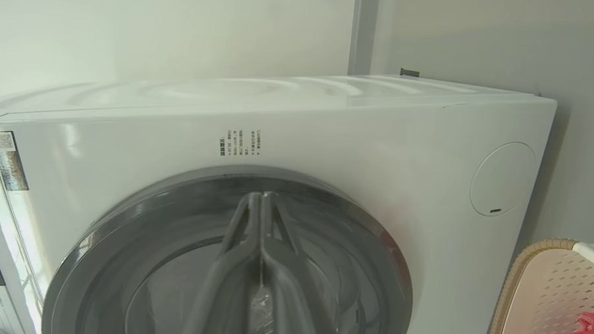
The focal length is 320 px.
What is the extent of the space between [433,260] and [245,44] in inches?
29.38

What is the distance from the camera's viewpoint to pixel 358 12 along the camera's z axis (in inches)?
38.88

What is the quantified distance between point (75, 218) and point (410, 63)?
832mm

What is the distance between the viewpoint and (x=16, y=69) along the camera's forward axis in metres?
0.805

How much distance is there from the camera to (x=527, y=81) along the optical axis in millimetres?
553

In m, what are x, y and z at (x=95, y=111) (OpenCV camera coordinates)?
(-0.241, -0.067, 0.375)

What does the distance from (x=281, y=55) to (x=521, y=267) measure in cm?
78.8

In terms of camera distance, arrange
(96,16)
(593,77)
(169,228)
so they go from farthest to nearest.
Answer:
(96,16), (593,77), (169,228)

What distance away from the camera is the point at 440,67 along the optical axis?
30.23 inches

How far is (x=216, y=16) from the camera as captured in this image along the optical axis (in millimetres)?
896

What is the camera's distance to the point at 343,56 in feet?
3.318

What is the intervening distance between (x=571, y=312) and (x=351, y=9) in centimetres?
87.7

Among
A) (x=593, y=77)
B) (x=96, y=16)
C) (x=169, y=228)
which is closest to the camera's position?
(x=169, y=228)

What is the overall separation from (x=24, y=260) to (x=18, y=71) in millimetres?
696

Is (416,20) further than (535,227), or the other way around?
(416,20)

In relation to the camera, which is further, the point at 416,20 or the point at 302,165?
the point at 416,20

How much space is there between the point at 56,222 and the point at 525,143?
63.2 cm

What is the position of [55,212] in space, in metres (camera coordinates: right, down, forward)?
(-0.288, 0.053, 0.358)

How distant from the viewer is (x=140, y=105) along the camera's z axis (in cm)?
40.4

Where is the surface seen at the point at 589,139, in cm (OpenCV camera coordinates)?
(39.8, -3.7, 45.8)

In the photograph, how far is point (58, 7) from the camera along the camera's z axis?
795 mm

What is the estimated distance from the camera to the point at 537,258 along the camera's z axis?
0.400m

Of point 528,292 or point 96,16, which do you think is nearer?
point 528,292
